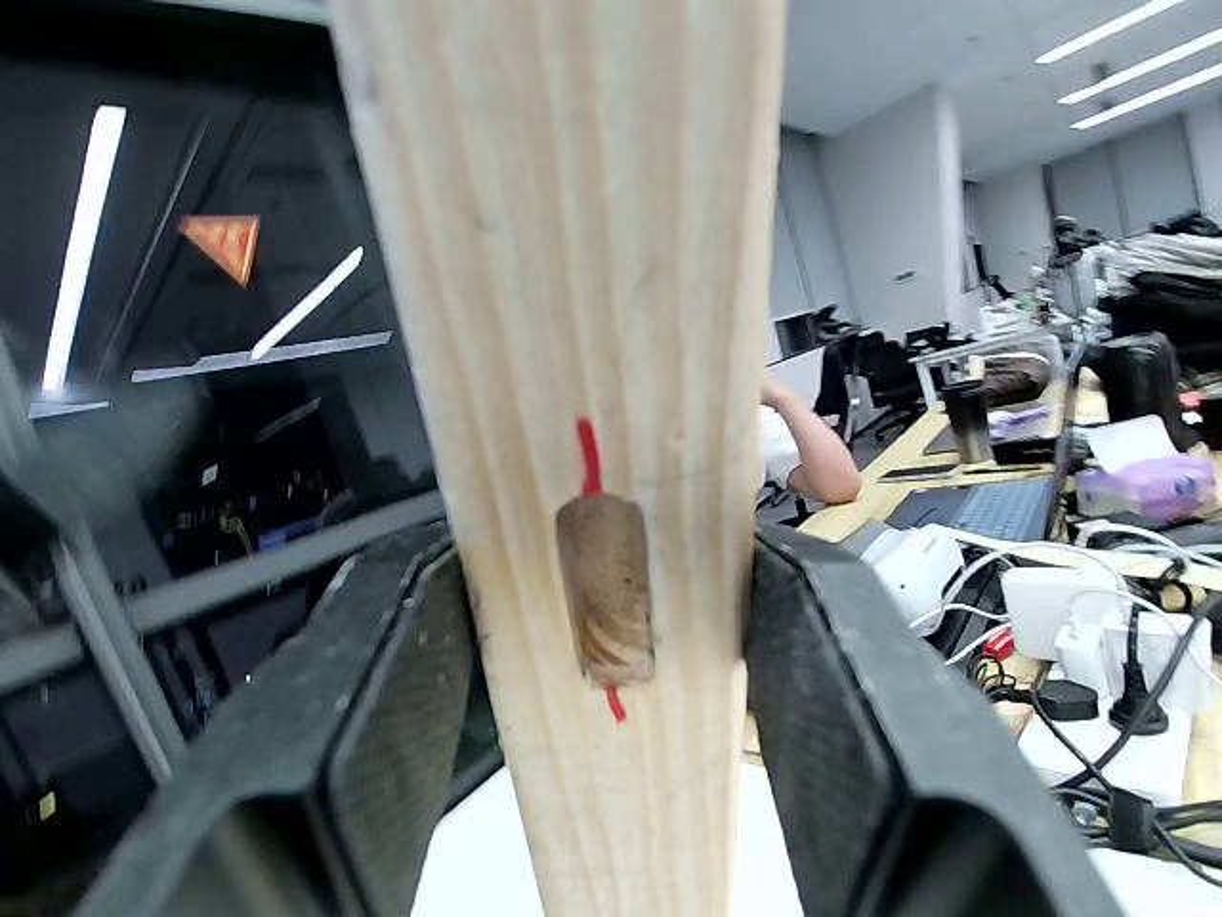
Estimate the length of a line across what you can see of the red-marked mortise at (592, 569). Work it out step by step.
Real span ≈ 1.2 cm
Edge pixels: (561, 574), (646, 563)
Span in pixels = √((646 - 561)² + (574 - 563)²) = 86 px
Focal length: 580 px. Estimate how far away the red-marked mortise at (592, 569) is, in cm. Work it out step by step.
Distance from the camera = focal length · real span / span in pixels = 580 · 1.2 / 86 = 8.1 cm
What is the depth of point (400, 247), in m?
0.06
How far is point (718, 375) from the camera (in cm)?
6.9
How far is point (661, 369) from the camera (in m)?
0.07
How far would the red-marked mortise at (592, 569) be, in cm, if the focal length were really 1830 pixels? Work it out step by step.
Distance from the camera = focal length · real span / span in pixels = 1830 · 1.2 / 86 = 25.5 cm
